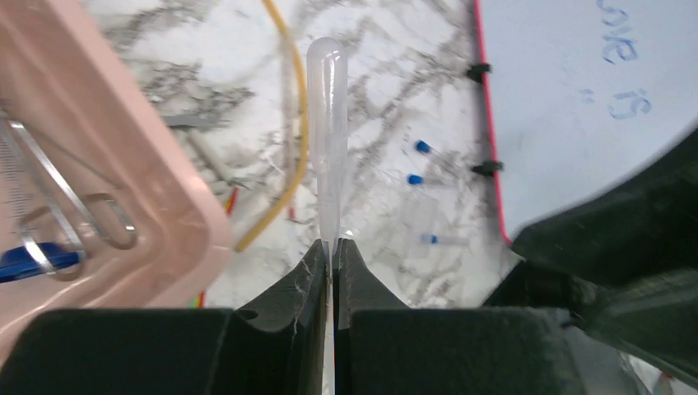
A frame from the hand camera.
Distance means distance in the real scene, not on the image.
The direct distance between the spot at (255,107) and the spot at (194,89) works out to 5.8 cm.
Measured from the camera, the spot at (255,107) is 35.9 cm away.
In camera coordinates, the spot at (596,350) has a depth of 67.0 cm.
As the crow flies, the spot at (657,95) to the spot at (527,91) is 16.4 cm.
Along the camera's viewing axis, the spot at (126,235) is 27.5 cm out.
